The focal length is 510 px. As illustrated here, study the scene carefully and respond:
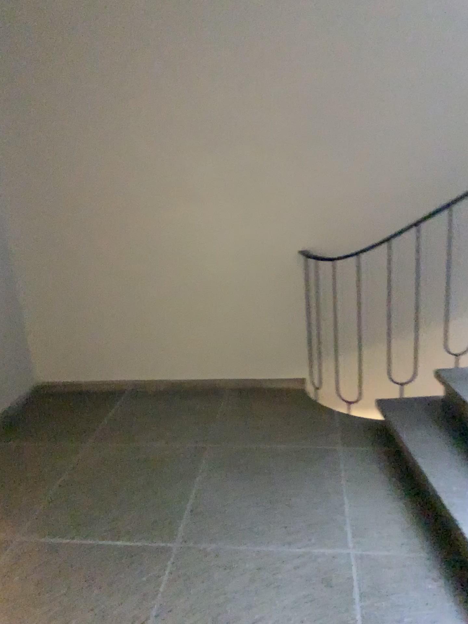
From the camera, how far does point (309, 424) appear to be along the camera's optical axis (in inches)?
113

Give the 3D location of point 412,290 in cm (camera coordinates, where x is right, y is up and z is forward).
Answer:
(103, 9, 297)

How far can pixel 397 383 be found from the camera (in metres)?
3.16

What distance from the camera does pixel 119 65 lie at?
9.59 ft

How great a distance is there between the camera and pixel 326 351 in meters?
3.23

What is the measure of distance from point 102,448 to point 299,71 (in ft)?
7.57

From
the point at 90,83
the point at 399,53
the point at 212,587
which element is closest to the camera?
the point at 212,587

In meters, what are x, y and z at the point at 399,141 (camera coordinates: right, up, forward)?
(0.92, 0.91, 2.84)

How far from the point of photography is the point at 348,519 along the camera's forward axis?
2.08 meters

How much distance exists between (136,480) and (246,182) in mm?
1736

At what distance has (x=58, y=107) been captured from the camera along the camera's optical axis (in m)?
3.03

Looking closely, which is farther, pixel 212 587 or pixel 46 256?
pixel 46 256

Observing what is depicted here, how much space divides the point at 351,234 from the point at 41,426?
7.04 feet

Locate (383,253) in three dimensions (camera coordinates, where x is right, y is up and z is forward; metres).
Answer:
(0.88, 0.30, 3.01)

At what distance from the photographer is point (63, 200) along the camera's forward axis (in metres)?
3.18

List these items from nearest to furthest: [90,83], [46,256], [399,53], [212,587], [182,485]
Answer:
[212,587] < [182,485] < [399,53] < [90,83] < [46,256]

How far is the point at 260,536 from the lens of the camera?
2031 millimetres

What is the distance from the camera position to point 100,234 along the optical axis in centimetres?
322

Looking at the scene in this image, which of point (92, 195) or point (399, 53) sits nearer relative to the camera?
point (399, 53)

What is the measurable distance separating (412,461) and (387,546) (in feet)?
1.41

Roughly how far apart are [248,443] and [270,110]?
6.03ft

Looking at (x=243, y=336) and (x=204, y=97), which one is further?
(x=243, y=336)

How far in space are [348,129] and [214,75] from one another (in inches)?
31.7
